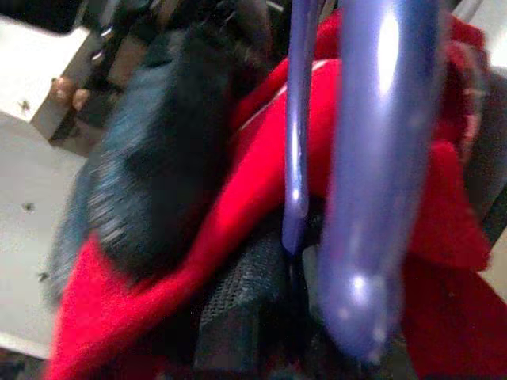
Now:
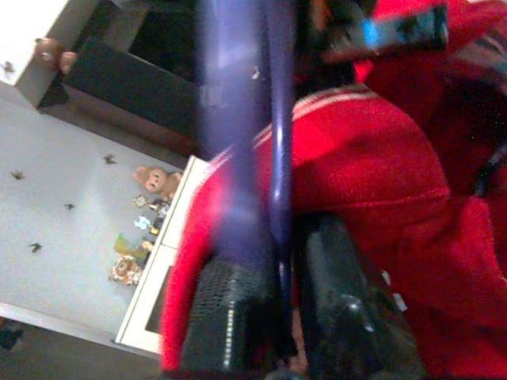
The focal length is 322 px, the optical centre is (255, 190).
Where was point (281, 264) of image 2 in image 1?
on the gripper
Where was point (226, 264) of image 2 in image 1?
on the gripper
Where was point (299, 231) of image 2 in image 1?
on the gripper
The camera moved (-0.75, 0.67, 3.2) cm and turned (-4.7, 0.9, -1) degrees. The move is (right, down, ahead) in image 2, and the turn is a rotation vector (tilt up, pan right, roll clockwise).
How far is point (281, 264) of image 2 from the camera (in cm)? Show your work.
In image 1: it moves with the camera, so can't triangulate
Depth ~ 7.3 cm
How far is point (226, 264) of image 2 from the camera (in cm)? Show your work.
In image 1: it moves with the camera, so can't triangulate
Depth ~ 6.4 cm
